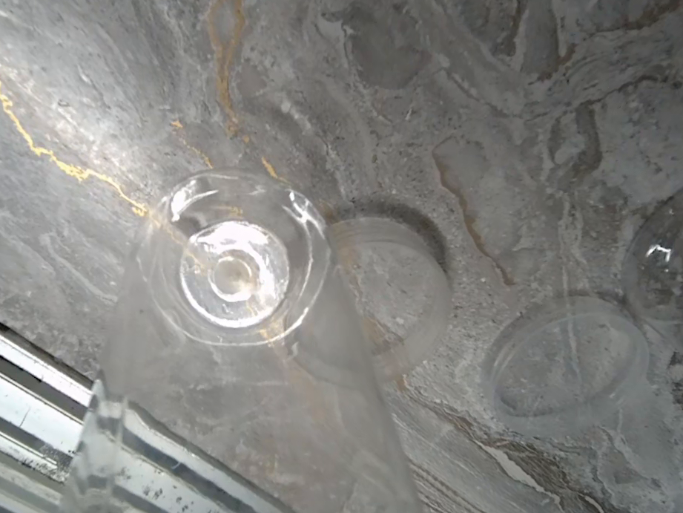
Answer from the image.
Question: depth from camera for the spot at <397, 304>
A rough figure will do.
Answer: around 22 centimetres

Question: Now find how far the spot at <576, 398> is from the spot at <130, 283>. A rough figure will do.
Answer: around 21 centimetres

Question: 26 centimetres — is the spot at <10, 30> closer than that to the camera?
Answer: yes

